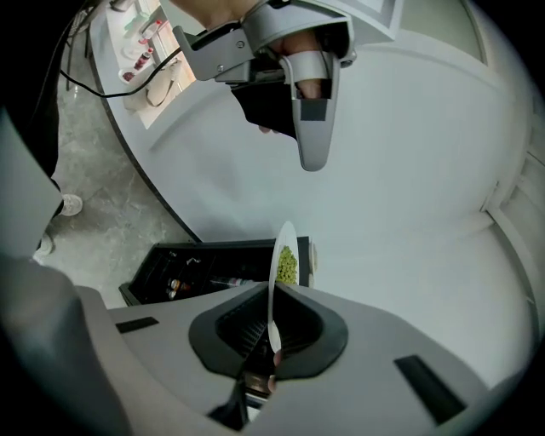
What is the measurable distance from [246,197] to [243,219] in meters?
0.16

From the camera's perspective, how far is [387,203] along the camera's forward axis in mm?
521

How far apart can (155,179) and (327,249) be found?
1.23 meters

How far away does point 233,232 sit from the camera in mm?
887

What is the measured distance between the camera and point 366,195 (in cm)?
52.2

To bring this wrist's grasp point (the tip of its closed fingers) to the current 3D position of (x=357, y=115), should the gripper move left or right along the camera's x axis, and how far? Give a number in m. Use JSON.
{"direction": "right", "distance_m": 0.299}

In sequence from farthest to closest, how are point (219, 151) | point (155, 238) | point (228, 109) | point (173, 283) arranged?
1. point (155, 238)
2. point (173, 283)
3. point (219, 151)
4. point (228, 109)

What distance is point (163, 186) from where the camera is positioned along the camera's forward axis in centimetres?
70.2

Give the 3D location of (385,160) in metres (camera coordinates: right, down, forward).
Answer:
(0.456, -0.240, 0.399)

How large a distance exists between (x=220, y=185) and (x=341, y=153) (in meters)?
0.58

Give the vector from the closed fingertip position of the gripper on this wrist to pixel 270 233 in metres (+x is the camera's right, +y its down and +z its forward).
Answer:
(-0.012, 0.041, 0.716)

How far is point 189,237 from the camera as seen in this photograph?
1.02 metres

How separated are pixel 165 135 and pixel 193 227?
27.11 inches

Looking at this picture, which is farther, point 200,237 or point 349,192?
point 200,237

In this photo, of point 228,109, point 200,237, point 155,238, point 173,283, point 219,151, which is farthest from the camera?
point 200,237

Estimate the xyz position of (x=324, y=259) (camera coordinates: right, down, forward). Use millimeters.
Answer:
(304, 240, 723)

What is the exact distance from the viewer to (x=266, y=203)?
668 mm

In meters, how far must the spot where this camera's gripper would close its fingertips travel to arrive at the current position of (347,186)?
0.57

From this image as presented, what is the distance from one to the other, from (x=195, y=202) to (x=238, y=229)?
338 mm

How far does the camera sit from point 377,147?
0.38 meters

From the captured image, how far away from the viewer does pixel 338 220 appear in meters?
0.65

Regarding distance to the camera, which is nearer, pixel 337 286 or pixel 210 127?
pixel 210 127

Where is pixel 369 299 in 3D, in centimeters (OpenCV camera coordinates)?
(47.2, 39.5, 48.6)

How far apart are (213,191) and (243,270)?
1.494ft

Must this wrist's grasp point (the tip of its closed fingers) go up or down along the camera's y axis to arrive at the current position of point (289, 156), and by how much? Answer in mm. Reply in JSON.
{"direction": "up", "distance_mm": 309}

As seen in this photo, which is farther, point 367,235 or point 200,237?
point 200,237

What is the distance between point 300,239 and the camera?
1.122 ft
